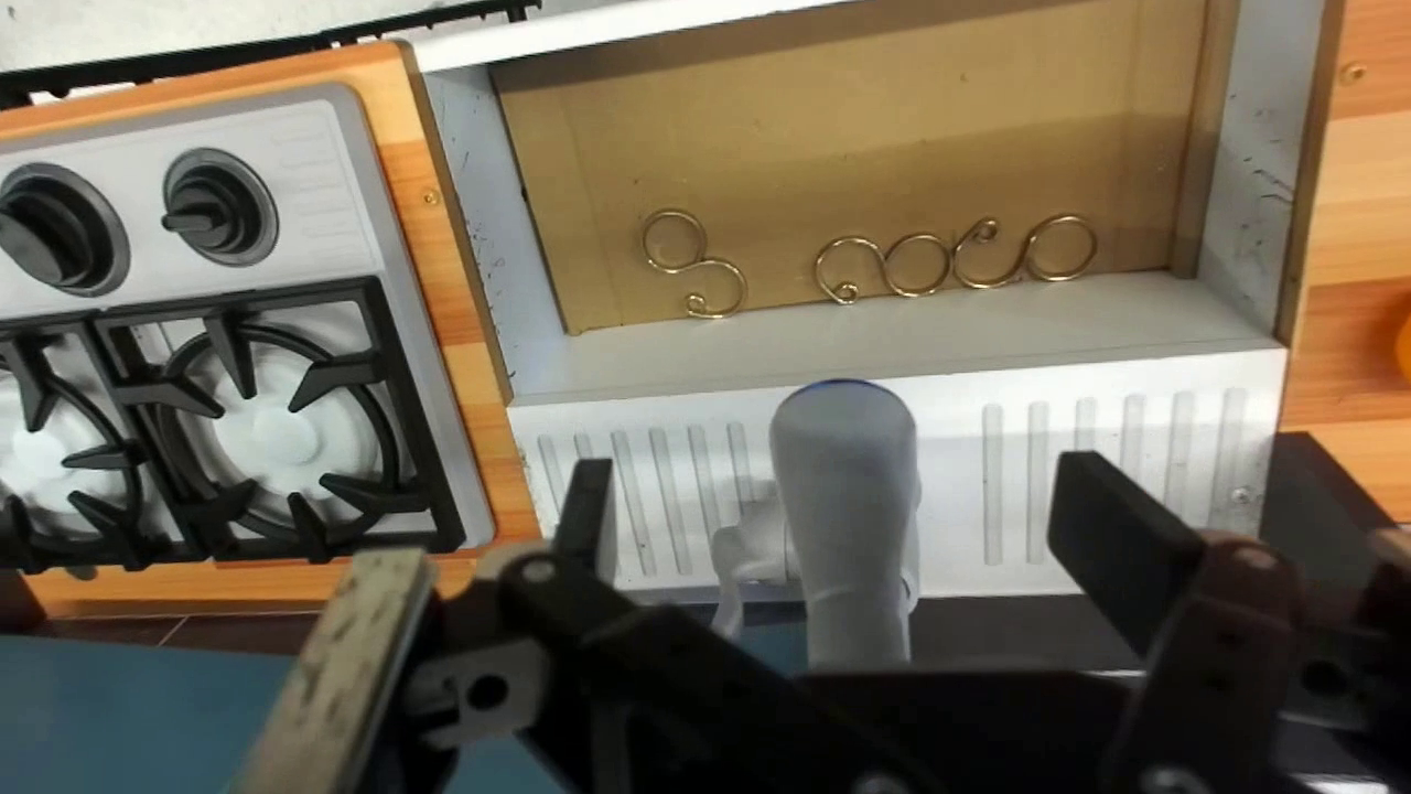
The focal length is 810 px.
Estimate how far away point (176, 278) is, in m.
0.39
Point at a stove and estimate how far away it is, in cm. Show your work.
Position in the image: (233, 428)
Endpoints: (208, 104), (247, 558)
Size in the image = sqrt((247 - 208)^2 + (558 - 104)^2) = 456 px
Actual size ≈ 22.5 cm
Distance from the camera = focal length * actual size / size in the image = 810 * 22.5 / 456 = 40.0 cm
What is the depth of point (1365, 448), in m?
0.29
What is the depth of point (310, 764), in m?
0.08
